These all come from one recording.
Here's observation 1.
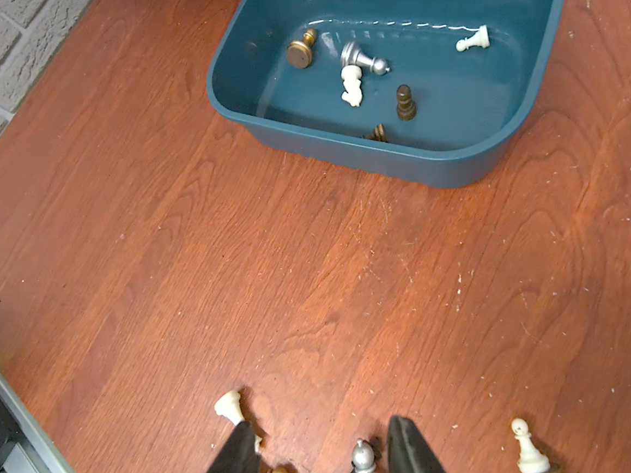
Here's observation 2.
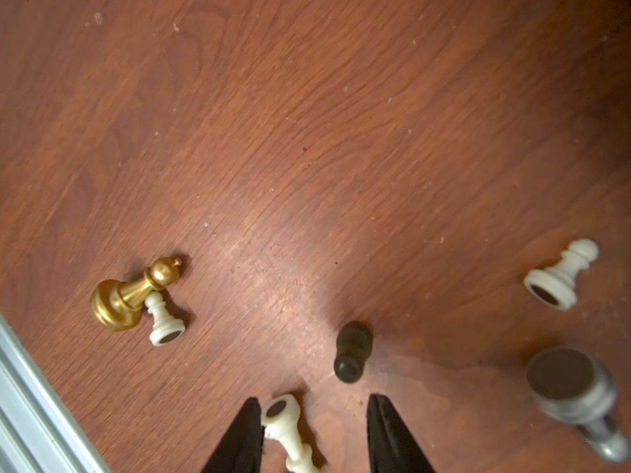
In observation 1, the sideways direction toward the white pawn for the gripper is right.
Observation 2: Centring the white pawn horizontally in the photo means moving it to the left.
